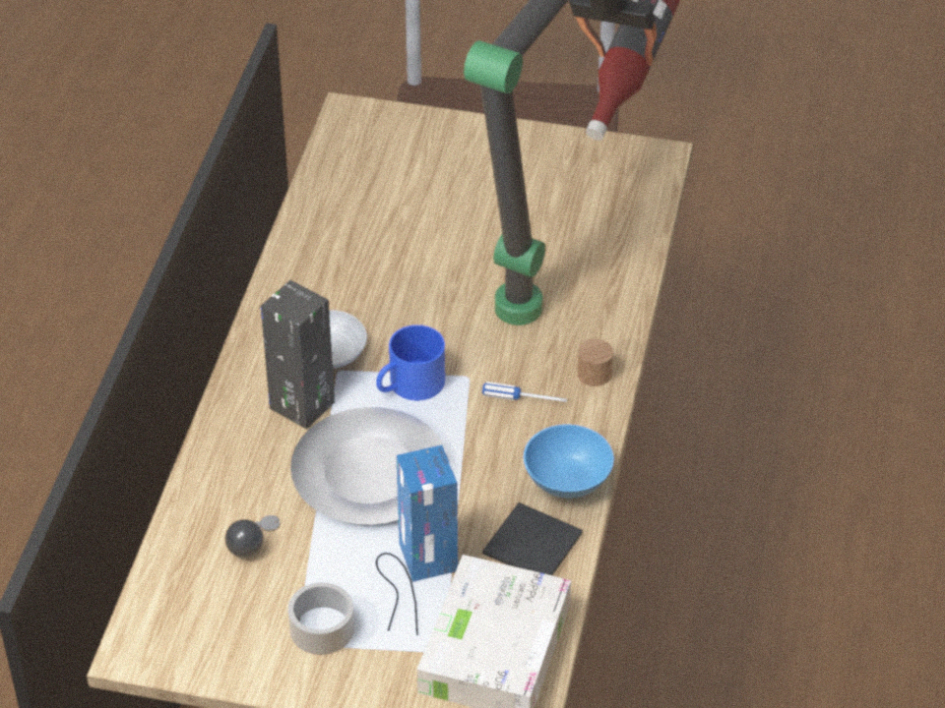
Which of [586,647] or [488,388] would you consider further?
[586,647]

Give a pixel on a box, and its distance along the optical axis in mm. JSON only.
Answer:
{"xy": [494, 636], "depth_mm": 3149}

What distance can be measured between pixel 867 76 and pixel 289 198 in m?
1.943

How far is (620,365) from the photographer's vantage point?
359.5cm

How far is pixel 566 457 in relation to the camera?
344.9 centimetres

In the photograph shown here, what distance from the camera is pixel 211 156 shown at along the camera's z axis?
12.309ft

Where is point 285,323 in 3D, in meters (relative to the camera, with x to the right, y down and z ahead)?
(-0.273, -0.045, 3.352)

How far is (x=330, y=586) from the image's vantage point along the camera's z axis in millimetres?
3220

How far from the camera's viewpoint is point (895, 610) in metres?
4.225

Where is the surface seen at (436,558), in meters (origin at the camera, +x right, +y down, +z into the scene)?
(-0.051, 0.291, 3.263)

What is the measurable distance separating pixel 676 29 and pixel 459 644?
2642mm

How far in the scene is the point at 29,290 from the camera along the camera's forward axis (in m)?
4.817

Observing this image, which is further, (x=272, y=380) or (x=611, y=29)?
(x=611, y=29)

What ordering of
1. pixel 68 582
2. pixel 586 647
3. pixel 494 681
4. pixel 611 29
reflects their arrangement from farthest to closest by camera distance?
pixel 611 29 > pixel 586 647 > pixel 68 582 > pixel 494 681

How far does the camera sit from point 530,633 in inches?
124.13

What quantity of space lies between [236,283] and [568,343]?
0.685 m

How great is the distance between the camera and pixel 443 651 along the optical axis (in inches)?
123.28

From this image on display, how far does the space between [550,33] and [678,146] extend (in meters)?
1.533
